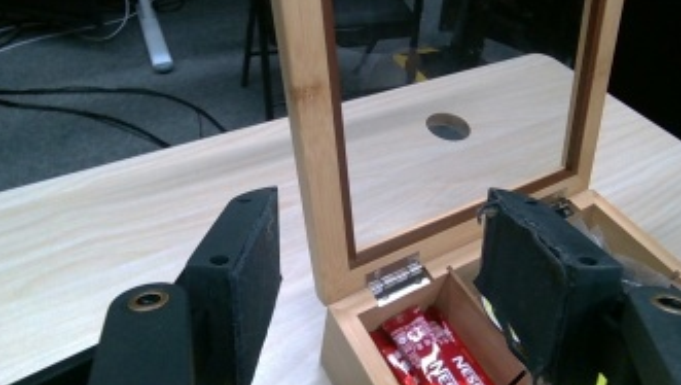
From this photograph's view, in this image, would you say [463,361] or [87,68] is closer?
[463,361]

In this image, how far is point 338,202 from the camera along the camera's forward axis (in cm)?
22.9

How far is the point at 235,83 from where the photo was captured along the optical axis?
1.62 m

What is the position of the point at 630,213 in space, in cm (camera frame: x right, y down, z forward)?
(28.3, 2.0, 42.9)

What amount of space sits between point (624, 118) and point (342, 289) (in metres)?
0.48

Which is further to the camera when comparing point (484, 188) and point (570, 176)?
point (570, 176)

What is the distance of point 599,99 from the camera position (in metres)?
0.31

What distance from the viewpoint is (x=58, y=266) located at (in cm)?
33.4

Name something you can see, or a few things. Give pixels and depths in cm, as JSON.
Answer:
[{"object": "sachets", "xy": [445, 377], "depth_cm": 24.2}]

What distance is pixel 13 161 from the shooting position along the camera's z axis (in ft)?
4.12

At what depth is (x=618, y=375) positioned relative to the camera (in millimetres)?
68

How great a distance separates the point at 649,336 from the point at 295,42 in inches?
6.50

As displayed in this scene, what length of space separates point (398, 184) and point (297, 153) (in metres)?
0.07

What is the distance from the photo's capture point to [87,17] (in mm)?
1552

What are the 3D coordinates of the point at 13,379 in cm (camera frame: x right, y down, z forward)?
(-20.4, 11.7, 27.6)

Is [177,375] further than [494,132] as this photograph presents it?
No

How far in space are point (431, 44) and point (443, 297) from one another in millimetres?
153

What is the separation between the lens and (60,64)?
1599 millimetres
